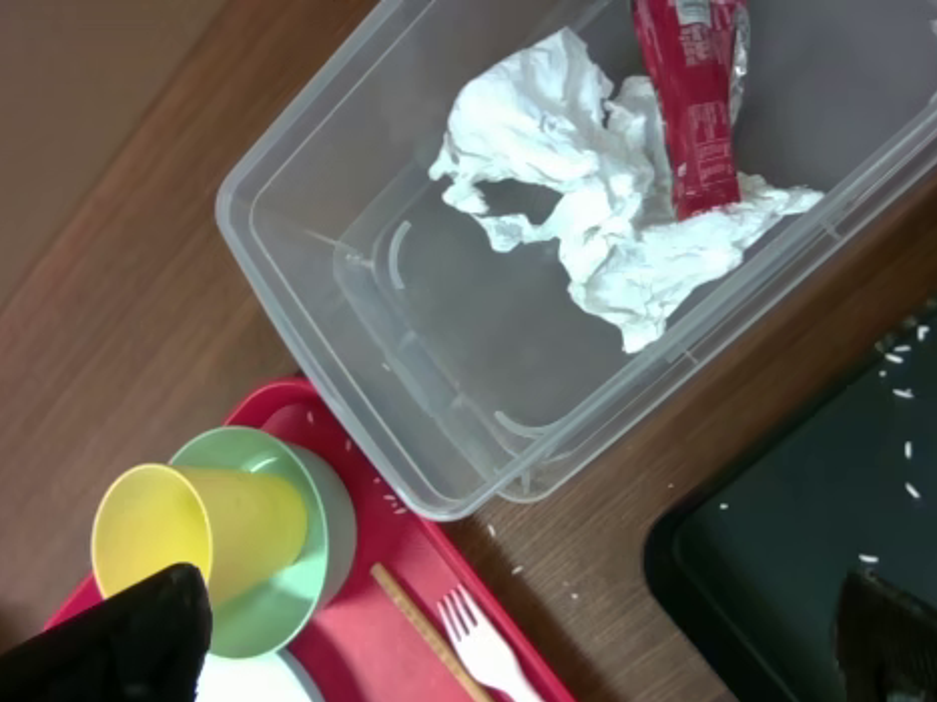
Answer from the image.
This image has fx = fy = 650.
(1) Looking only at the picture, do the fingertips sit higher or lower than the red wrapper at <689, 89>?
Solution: lower
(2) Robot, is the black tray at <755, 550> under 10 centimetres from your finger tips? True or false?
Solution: false
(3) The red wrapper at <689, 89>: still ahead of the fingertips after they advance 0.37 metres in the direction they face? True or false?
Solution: false
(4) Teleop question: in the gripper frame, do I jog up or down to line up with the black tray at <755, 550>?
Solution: down
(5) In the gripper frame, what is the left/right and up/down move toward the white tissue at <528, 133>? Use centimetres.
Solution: 0.2 centimetres right; 4.3 centimetres up
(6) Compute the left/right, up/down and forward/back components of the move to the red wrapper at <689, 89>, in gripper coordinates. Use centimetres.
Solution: 7.4 centimetres right; 6.1 centimetres up; 24.3 centimetres forward
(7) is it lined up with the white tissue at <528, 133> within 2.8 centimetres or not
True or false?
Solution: false
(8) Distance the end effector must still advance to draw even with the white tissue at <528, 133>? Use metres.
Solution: approximately 0.230 metres
